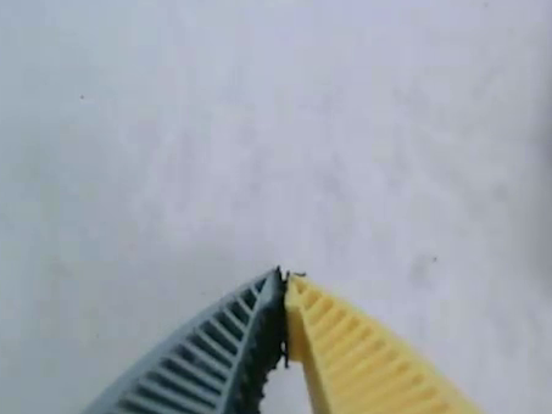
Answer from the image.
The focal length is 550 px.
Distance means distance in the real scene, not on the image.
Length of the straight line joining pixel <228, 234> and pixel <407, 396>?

9.2 cm

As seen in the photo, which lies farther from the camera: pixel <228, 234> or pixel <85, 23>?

pixel <85, 23>

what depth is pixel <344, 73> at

18.8 cm

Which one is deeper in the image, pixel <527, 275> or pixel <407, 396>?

pixel <527, 275>

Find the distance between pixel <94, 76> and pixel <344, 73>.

9.1 cm

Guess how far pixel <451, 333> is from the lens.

15.1 cm

